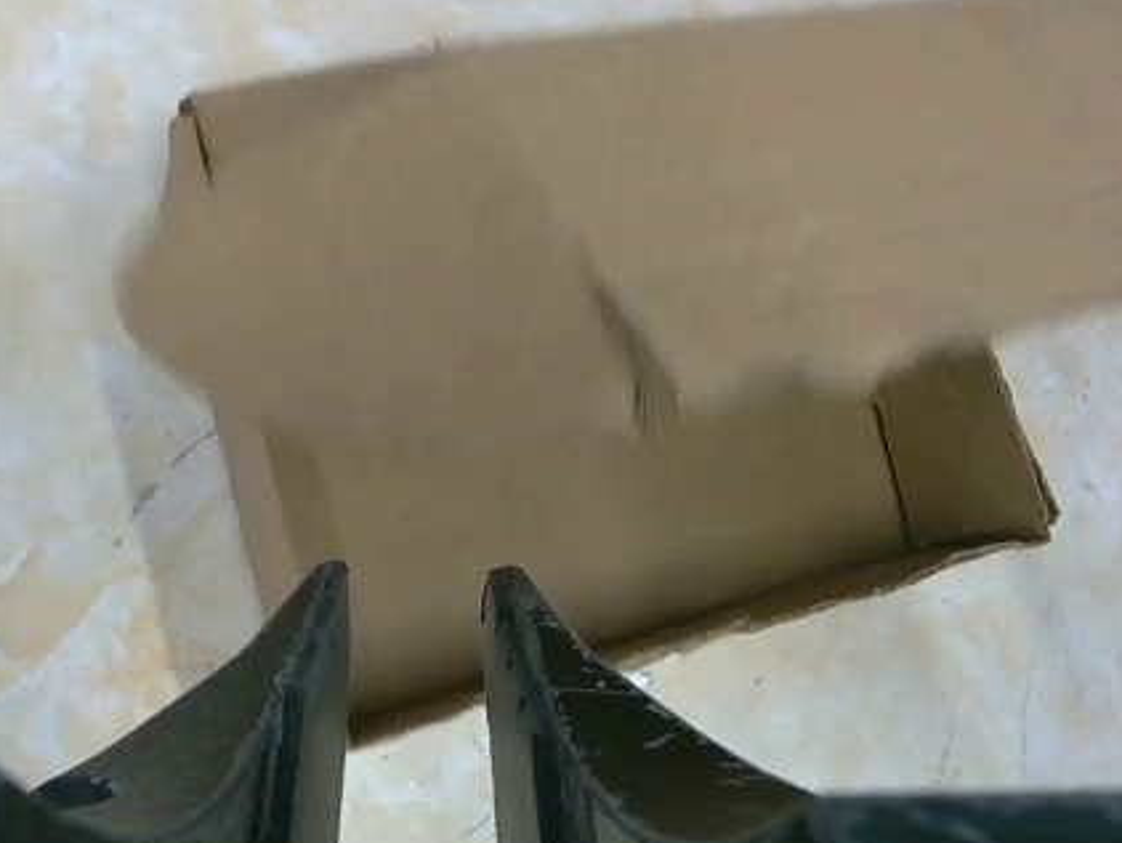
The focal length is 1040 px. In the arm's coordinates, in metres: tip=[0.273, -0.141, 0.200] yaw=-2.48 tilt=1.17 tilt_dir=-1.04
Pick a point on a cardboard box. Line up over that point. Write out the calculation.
Cardboard box: at (761, 429)
Spot straight below the gripper: (267, 682)
Gap right in the image ≈ 0.175 m
Gap up in the image ≈ 0.093 m
Image right, in the arm's axes = (cos(yaw), sin(yaw)) = (cos(-2.48), sin(-2.48)) = (-0.789, -0.614)
Image up, in the arm's axes = (-sin(yaw), cos(yaw)) = (0.614, -0.789)
Move = gap right × image right + gap up × image up = 0.175 × (-0.789, -0.614) + 0.093 × (0.614, -0.789) = (-0.081, -0.181) m
New position = tip + move = (0.273, -0.141) + (-0.081, -0.181) = (0.192, -0.322) m
Length of the move = √((-0.081)² + (-0.181)²) = 0.198 m
Lined up before the move (within 0.02 m)? 0.198 ≥ 0.02, so no
